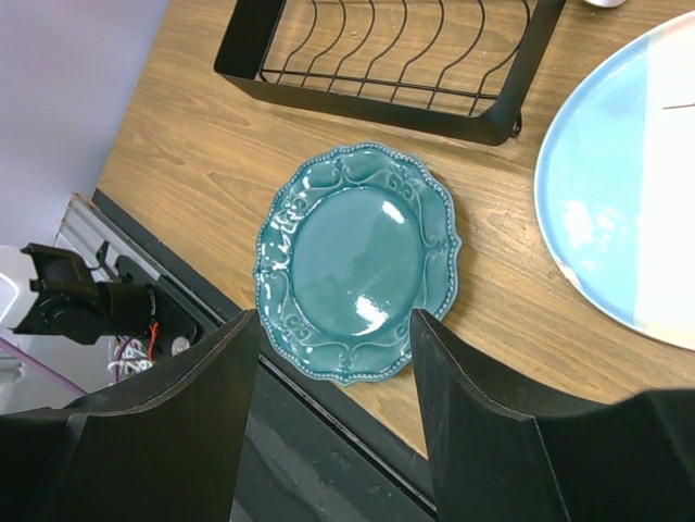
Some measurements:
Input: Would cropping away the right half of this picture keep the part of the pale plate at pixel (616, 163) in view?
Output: no
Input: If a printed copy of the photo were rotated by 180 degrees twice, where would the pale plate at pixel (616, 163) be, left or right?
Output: right
